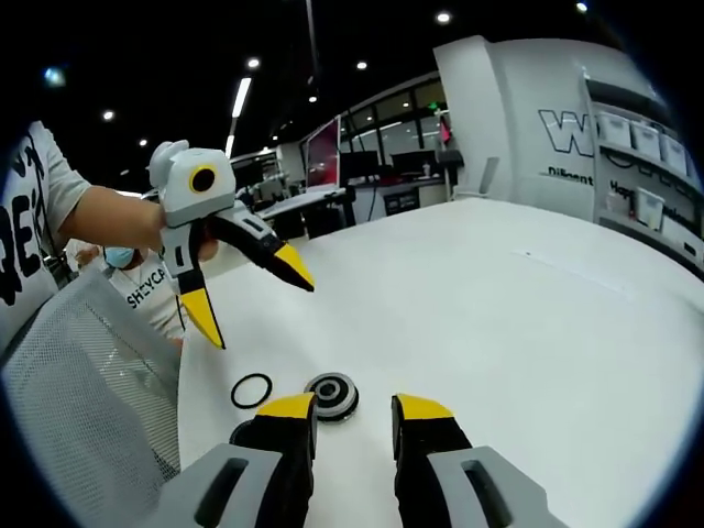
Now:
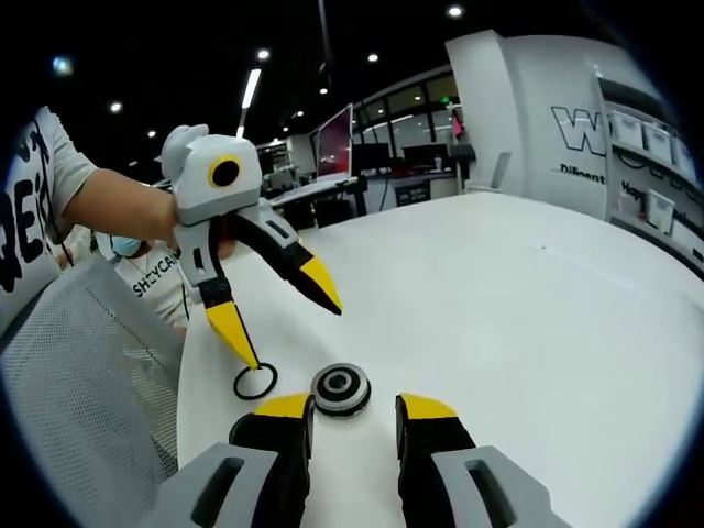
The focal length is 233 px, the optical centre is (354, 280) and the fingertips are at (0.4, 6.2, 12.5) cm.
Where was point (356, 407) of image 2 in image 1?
[345, 412]
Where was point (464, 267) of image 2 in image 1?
[450, 276]
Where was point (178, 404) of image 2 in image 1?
[178, 412]
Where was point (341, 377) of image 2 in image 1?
[331, 386]
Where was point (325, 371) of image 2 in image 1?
[315, 380]
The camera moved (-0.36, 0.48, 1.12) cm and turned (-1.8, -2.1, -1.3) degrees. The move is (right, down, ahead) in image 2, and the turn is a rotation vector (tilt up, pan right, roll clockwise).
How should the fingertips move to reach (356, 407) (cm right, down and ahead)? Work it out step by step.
Same point in image 1: (345, 412)
Lens distortion: too large to triangulate
Depth ≈ 13.6 cm
Right of the camera ≈ 0.1 cm
Down from the camera ≈ 8.3 cm
Offset = (right, down, depth) − fingertips = (0.1, 8.3, 13.6) − (0.4, 6.2, 12.5) = (-0.3, 2.1, 1.1) cm
Would the fingertips close on that exact spot? no
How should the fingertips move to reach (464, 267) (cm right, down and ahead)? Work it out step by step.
Same point in image 1: (450, 276)
Lens distortion: small
Corrected for the turn = (450, 276) rotated by (1.8, 2.1, 1.3) degrees = (460, 271)
Disparity in x = 460 − 464 = -4 px, too small to triangulate
Depth ≈ 30.8 cm
Right of the camera ≈ 15.8 cm
Down from the camera ≈ -1.8 cm
Offset = (right, down, depth) − fingertips = (15.8, -1.8, 30.8) − (0.4, 6.2, 12.5) = (15.4, -8.0, 18.3) cm
Would the fingertips close on that exact spot? no
